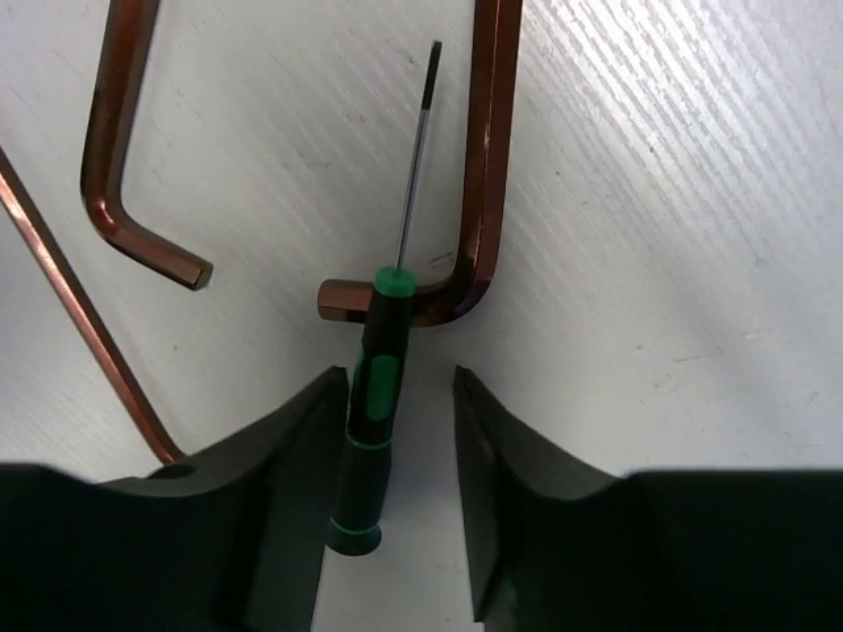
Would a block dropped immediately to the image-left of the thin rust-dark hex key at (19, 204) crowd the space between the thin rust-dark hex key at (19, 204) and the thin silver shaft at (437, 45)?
No.

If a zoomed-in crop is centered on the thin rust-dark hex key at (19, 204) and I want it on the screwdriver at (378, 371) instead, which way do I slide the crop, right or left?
Right.

